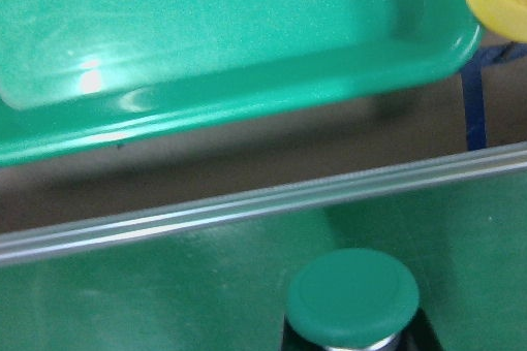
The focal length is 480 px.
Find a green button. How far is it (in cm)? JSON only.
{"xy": [353, 298], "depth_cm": 14.0}
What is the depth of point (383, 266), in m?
0.150
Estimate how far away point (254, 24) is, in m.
0.225
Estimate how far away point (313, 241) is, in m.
0.189
